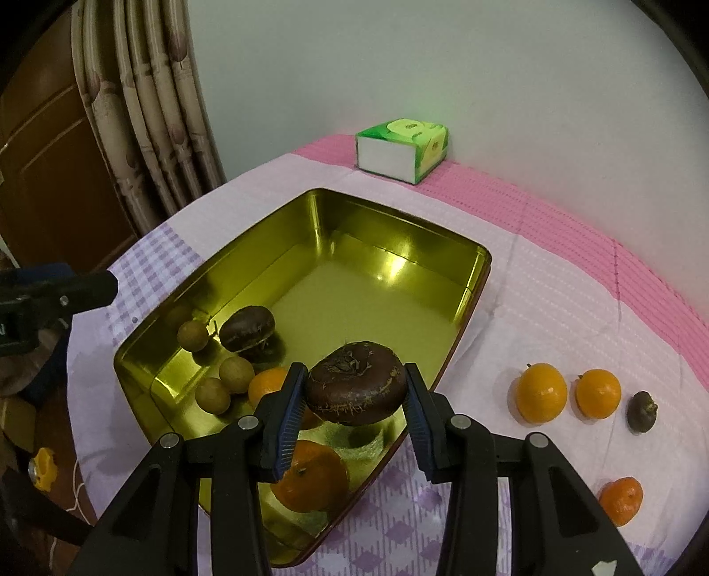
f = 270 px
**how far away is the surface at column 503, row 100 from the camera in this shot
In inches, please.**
The surface at column 503, row 100 sits about 10.4in away.

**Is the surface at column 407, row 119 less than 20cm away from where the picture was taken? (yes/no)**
no

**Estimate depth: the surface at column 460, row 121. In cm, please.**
33.4cm from the camera.

